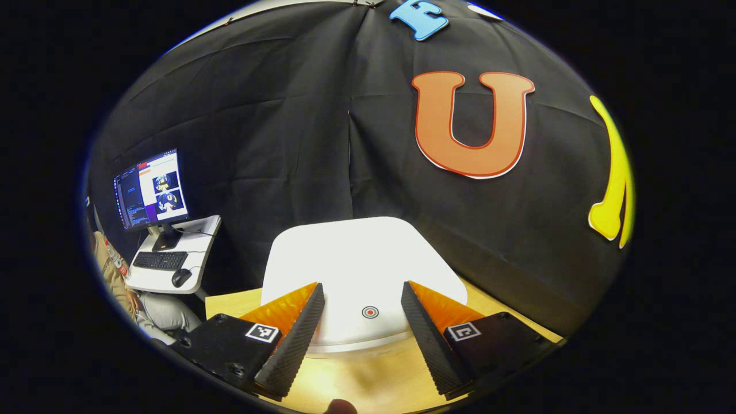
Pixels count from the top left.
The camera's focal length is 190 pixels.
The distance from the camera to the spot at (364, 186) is 0.641 meters.
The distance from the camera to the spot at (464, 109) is 0.298 meters.
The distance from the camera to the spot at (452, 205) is 0.404 meters.
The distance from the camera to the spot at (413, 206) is 0.504 meters.
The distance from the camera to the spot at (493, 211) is 0.321 meters.
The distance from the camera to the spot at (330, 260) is 0.196 meters.
